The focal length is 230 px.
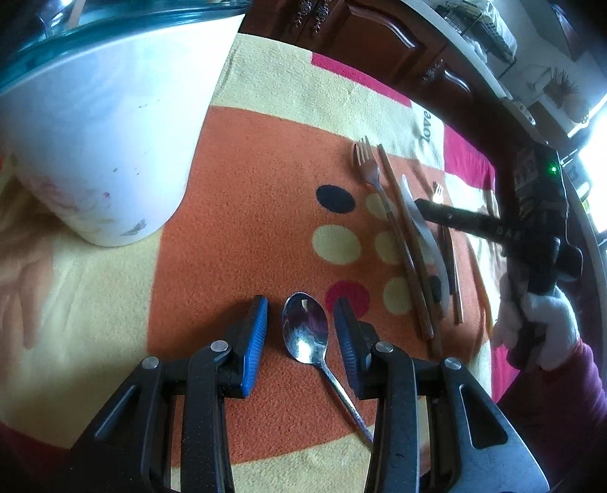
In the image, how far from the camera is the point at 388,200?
0.659ft

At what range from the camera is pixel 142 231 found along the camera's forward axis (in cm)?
10.2

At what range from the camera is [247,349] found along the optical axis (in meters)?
0.078

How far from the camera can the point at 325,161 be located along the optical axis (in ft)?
0.636

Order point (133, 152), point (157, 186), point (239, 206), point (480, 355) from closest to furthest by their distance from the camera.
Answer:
point (133, 152) → point (157, 186) → point (239, 206) → point (480, 355)

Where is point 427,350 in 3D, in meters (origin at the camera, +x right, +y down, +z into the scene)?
(0.104, 0.083, 0.157)

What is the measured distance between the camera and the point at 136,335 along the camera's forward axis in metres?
0.087

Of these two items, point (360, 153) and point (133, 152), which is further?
point (360, 153)

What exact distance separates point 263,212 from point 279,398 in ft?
0.360

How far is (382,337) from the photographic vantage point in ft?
0.475

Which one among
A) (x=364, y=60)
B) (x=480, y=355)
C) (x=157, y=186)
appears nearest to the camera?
(x=157, y=186)

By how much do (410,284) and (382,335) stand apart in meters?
0.054

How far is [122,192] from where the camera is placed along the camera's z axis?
68mm

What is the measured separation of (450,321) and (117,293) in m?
0.256

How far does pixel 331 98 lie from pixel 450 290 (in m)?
0.241

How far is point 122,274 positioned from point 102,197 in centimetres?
4.9

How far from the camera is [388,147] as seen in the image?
258 mm

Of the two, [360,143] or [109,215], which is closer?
[109,215]

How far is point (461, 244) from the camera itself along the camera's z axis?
0.252 m

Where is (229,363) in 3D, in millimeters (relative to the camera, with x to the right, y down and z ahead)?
(-25, 41, 75)

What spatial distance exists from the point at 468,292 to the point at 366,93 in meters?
0.268

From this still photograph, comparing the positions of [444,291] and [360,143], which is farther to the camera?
[360,143]

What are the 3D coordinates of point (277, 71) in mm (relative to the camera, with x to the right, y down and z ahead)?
(-22, -182, 191)
